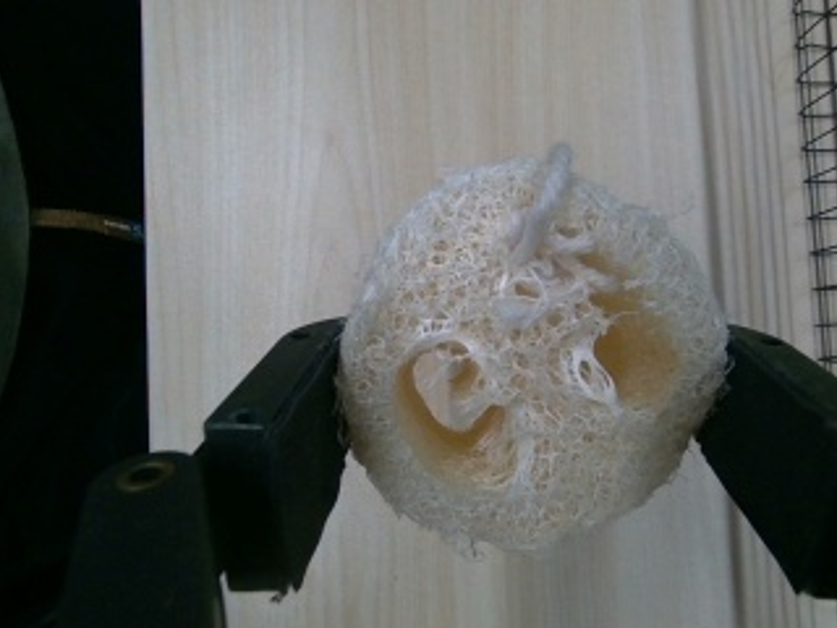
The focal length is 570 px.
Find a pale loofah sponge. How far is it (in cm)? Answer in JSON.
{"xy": [534, 341], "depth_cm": 7.1}
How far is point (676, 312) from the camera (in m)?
0.071
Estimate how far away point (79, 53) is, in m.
0.303
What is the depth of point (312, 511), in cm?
7.6
